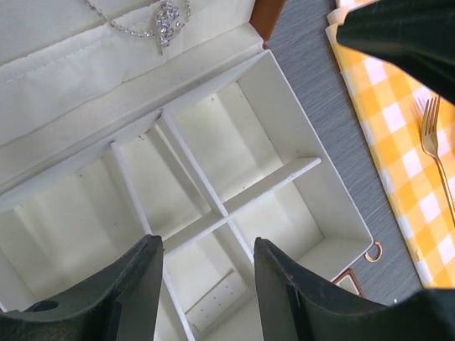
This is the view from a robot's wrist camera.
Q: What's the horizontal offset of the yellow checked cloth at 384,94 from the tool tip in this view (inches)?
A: Looks like 7.0in to the right.
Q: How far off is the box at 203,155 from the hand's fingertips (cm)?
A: 13.2cm away.
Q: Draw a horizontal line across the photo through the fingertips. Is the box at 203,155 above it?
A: Yes.
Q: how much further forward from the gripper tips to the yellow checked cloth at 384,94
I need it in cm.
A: Approx. 21.4cm.
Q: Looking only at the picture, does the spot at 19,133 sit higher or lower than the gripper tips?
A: In the picture, the spot at 19,133 appears higher than the gripper tips.
